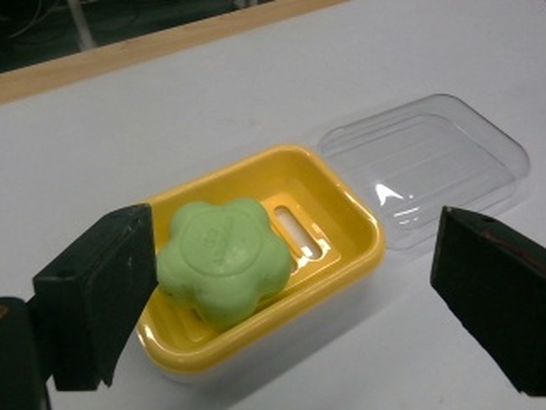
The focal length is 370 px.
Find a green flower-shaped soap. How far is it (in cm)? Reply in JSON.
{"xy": [224, 258], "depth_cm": 16.5}
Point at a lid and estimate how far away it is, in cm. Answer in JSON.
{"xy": [422, 158], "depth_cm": 27.3}
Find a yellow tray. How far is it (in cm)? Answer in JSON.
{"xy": [284, 176], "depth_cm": 23.2}
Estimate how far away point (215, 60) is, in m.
0.340
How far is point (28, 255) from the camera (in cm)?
21.4
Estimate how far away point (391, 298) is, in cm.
20.6
